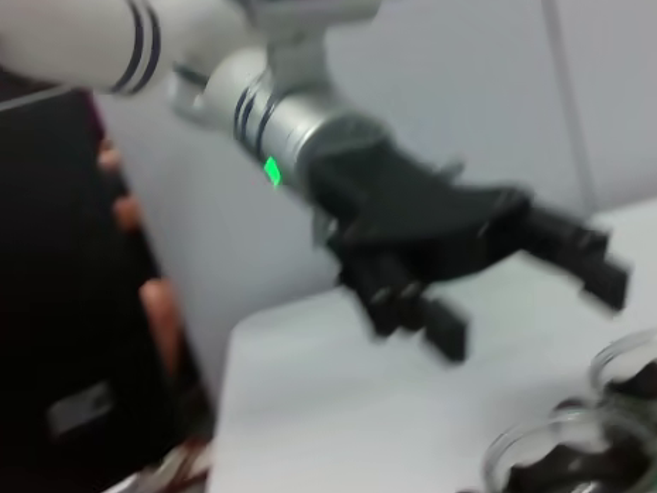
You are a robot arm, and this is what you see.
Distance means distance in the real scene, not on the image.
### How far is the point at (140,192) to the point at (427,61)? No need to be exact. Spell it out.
Twenty-eight centimetres.

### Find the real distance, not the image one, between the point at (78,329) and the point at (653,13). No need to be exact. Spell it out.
Fifty-seven centimetres.

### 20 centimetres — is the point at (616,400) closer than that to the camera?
Nope.

